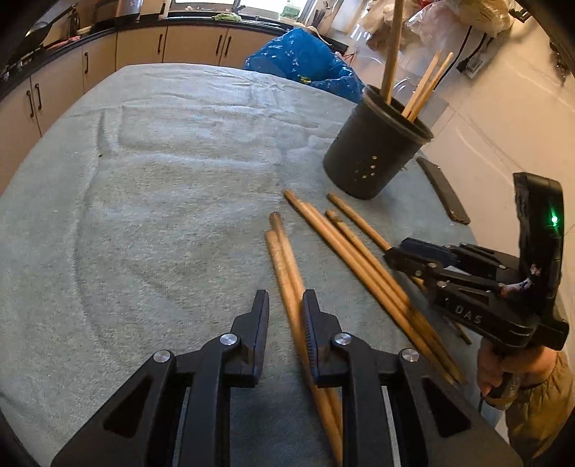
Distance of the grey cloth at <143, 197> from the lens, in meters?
0.136m
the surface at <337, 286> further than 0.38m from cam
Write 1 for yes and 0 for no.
0
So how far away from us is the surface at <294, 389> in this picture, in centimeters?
10.6cm
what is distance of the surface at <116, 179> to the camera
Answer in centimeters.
13.4cm
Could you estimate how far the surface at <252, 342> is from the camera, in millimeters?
76mm
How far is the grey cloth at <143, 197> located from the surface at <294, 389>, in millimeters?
163mm
